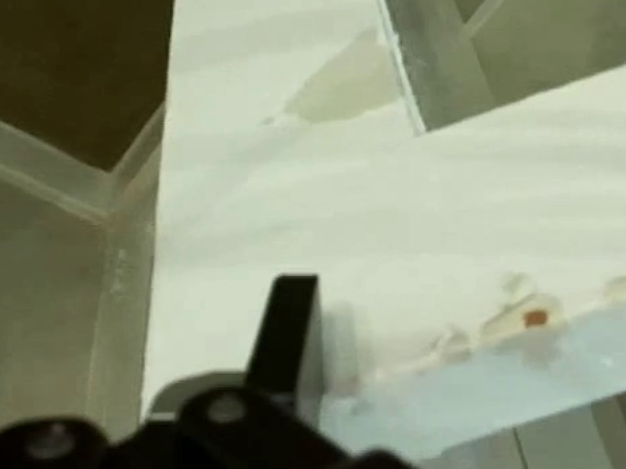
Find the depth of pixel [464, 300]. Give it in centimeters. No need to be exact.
16
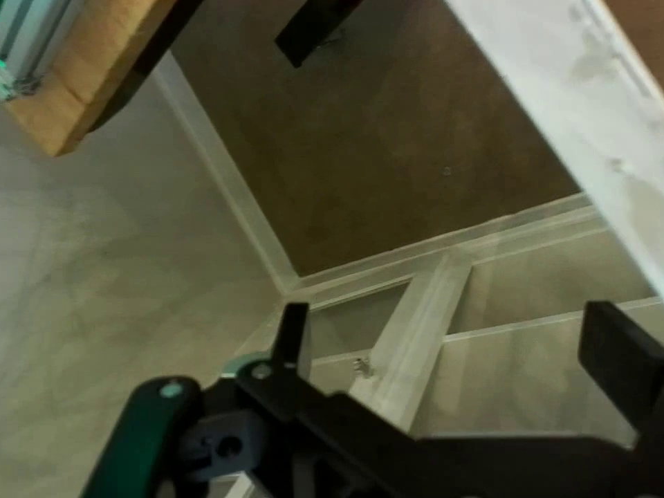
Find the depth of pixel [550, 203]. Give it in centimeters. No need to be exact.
110
